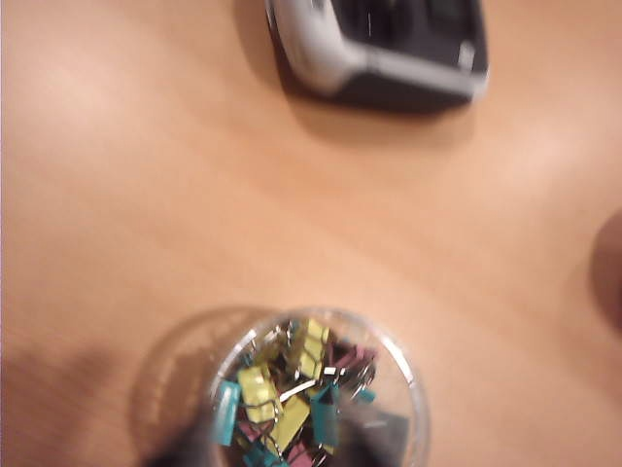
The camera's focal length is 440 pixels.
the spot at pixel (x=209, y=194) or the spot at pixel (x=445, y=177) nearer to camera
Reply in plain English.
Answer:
The spot at pixel (x=209, y=194), it seems.
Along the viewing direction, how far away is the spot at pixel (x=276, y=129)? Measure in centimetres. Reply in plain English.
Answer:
I'd say 28.6 centimeters.
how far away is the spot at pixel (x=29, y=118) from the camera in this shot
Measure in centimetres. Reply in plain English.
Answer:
24.1 centimeters, roughly.
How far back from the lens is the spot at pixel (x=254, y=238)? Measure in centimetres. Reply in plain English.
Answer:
Its depth is about 26.2 centimeters.
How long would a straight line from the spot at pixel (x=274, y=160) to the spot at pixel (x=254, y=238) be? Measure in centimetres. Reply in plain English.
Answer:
Roughly 5.4 centimeters.
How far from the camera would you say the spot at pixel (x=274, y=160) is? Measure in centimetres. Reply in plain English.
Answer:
Estimated at 28.0 centimeters.
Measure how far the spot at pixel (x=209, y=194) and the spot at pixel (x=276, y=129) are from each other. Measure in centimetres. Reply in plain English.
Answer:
Roughly 6.3 centimeters.
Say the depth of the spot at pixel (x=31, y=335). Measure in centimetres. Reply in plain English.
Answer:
The depth is 21.4 centimeters.
